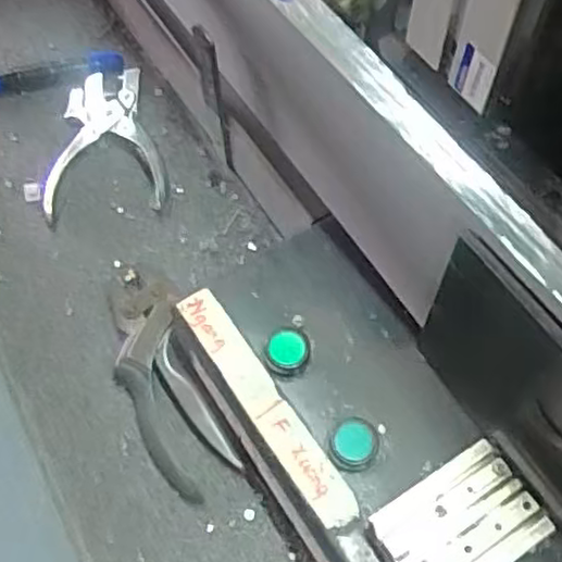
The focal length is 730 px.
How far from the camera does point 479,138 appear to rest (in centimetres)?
32.6

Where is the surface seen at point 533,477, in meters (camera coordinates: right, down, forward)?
(0.135, 0.105, 0.386)

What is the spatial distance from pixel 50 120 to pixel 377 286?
0.325 metres

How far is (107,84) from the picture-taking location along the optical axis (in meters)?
0.626

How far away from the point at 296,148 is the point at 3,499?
30.2cm

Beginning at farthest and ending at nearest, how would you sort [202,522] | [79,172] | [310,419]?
[79,172] → [202,522] → [310,419]

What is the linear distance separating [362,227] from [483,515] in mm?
191

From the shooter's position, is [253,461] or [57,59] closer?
[253,461]

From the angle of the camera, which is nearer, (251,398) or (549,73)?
(549,73)

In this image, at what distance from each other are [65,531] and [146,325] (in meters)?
0.144

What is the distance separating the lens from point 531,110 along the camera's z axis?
400 mm

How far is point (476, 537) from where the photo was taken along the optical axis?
372 millimetres

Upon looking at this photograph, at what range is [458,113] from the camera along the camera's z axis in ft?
1.069

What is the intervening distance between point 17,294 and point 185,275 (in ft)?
0.413

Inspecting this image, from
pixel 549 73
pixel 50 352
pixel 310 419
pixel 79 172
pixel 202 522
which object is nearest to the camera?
pixel 549 73

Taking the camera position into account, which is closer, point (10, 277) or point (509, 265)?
point (509, 265)

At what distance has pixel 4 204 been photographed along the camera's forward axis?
0.585m

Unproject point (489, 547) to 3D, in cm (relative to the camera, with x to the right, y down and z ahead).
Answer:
(10.7, 13.7, 37.0)

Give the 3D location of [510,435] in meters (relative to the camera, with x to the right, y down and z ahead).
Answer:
(0.129, 0.087, 0.404)

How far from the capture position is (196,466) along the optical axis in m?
0.490

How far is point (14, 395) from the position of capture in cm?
51.7

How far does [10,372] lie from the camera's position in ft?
1.721

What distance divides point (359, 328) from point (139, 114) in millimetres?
291
